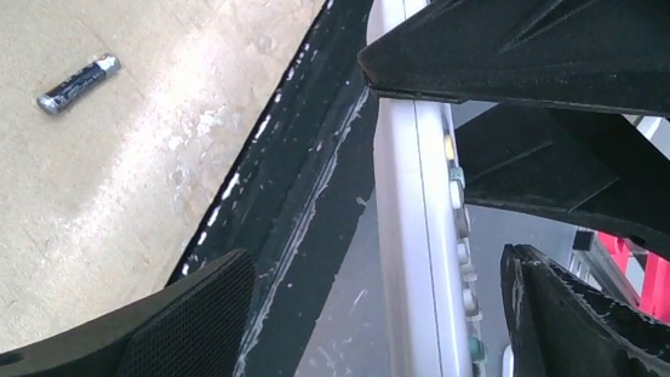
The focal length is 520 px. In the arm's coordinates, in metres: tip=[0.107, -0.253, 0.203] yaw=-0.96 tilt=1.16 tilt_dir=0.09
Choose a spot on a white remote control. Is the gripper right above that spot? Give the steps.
White remote control: pixel (436, 350)
Going straight down, the gripper lands at: (383, 252)
Offset right in the image ≈ -0.015 m, after correcting for the viewing angle (in raw pixels, the point is right of the landing spot)
Offset up in the image ≈ -0.019 m
Image right, in the arm's axes = (cos(yaw), sin(yaw)) = (cos(-0.96), sin(-0.96)) = (0.574, -0.819)
Image up, in the arm's axes = (-sin(yaw), cos(yaw)) = (0.819, 0.574)
Move = offset right × image right + offset up × image up = -0.015 × (0.574, -0.819) + (-0.019) × (0.819, 0.574) = (-0.024, 0.001) m
Target = tip + move = (0.107, -0.253) + (-0.024, 0.001) = (0.083, -0.252) m
Length of the move = √((-0.024)² + 0.001²) = 0.024 m
Lined up (within 0.02 m)? 0.024 ≥ 0.02, so no
